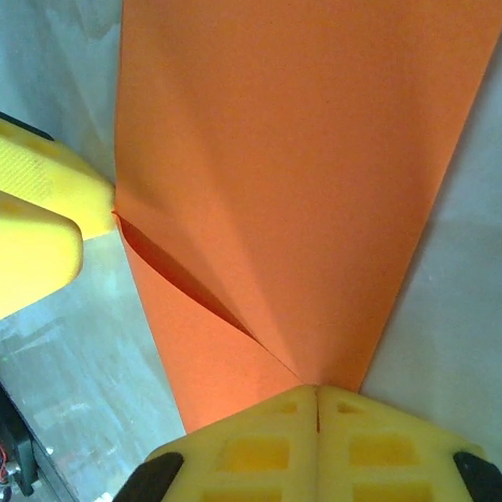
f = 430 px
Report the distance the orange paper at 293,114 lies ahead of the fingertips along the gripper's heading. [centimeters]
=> About 1.5 cm along the axis.
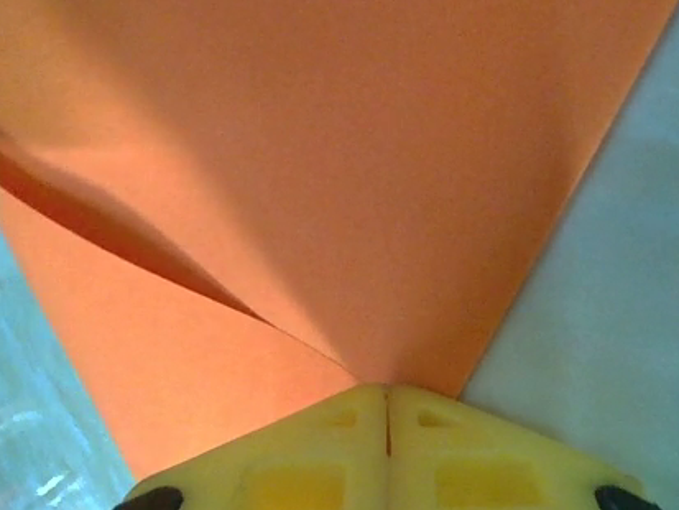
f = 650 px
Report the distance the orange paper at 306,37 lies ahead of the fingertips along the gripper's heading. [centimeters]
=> About 1.5 cm along the axis.
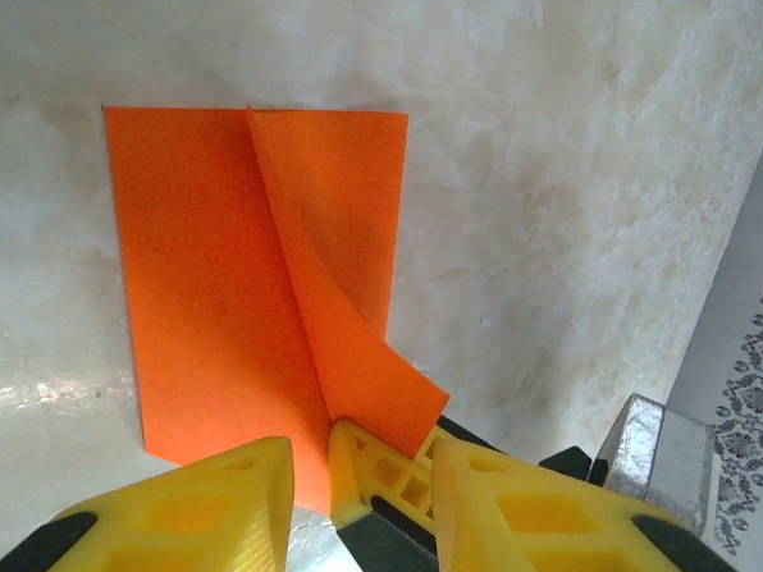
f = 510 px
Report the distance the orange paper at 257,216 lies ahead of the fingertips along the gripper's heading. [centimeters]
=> About 7.9 cm along the axis.
